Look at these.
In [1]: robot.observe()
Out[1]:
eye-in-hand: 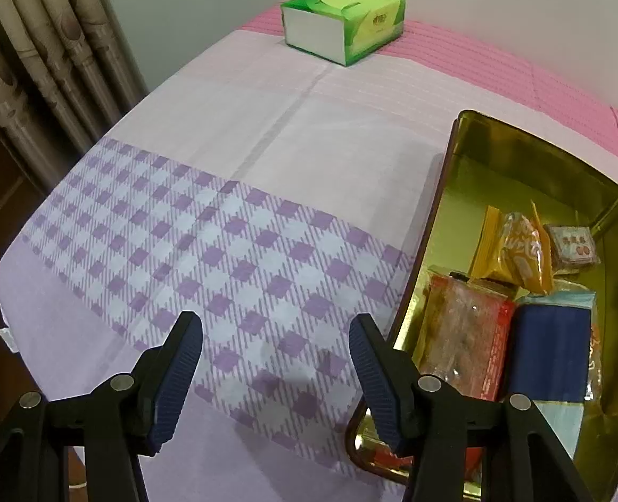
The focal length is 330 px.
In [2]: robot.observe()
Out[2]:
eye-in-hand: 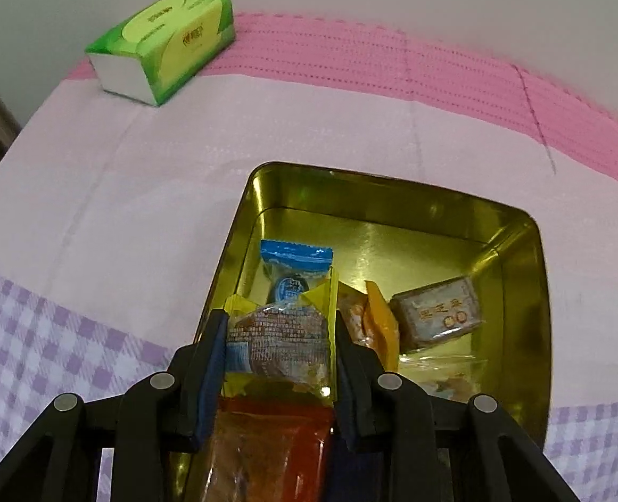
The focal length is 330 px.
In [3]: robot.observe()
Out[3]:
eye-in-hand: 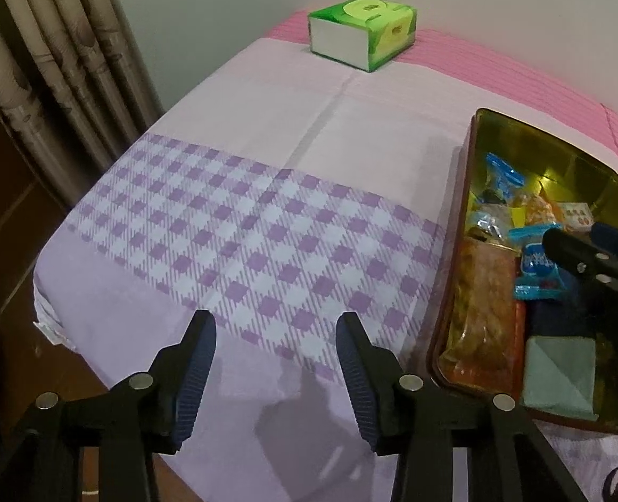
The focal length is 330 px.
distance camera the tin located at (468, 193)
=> Estimated at 20.4 cm.
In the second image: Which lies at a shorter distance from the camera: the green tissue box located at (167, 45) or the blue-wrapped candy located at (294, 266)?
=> The blue-wrapped candy is the nearer one.
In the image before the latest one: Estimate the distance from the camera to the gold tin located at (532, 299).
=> I'd estimate 16.4 cm.
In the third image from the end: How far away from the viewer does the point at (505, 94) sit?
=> About 31.0 cm from the camera.
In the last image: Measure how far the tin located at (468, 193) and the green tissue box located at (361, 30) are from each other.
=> Somewhere around 26.0 cm.
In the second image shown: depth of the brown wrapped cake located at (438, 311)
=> Maybe 17.4 cm.
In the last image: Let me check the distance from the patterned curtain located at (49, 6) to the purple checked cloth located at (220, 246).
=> The distance is about 81.2 cm.
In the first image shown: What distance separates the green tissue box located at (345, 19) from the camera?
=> Looks like 28.3 cm.
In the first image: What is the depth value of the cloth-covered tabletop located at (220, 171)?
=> Maybe 25.6 cm.
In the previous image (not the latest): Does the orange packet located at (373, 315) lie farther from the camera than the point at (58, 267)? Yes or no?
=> no
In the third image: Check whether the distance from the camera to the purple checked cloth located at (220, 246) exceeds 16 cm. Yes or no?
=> yes
